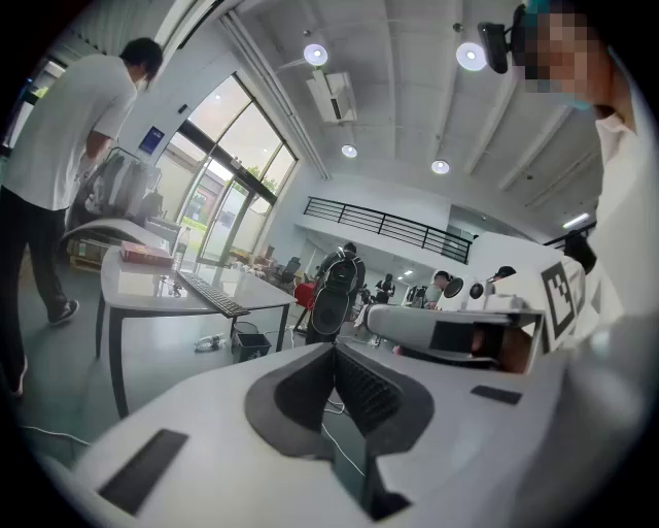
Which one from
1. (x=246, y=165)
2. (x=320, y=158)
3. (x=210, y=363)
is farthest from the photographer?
(x=320, y=158)

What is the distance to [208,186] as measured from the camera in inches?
112.50

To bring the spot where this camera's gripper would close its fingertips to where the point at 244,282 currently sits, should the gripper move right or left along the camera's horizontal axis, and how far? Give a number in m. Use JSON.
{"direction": "left", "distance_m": 0.653}

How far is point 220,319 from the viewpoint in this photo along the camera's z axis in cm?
153.2

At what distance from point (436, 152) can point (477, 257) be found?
12.284ft

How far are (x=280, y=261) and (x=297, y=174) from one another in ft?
10.55

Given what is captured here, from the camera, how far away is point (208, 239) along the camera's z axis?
130.24 inches

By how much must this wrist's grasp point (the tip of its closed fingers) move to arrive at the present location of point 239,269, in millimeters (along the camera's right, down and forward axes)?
(-2379, 37, 3532)

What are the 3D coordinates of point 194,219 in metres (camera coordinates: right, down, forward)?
(-3.174, -1.084, 2.811)

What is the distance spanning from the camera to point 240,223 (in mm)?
4047

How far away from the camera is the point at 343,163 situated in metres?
5.91

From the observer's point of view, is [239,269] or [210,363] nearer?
[210,363]

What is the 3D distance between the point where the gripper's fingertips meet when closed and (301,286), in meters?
2.10

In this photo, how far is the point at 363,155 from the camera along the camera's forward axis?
5.42 m

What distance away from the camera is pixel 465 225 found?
4.82 meters

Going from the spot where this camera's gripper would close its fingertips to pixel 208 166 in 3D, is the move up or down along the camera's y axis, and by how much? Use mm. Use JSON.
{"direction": "up", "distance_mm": 2347}

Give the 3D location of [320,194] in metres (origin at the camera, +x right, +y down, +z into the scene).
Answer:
(-0.462, -2.930, 6.004)

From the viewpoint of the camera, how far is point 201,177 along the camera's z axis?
2.62 metres

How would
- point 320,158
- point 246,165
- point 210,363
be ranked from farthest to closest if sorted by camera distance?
point 320,158, point 246,165, point 210,363

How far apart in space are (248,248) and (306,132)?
407.8cm

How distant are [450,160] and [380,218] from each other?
135.35 inches

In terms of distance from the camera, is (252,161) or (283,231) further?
(283,231)

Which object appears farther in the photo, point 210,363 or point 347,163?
point 347,163

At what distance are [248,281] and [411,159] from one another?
661.0cm

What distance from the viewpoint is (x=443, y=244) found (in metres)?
4.43

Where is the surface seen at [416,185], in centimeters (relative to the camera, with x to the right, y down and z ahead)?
(308.6, -296.9, 491.6)

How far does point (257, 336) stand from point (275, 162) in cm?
528.8
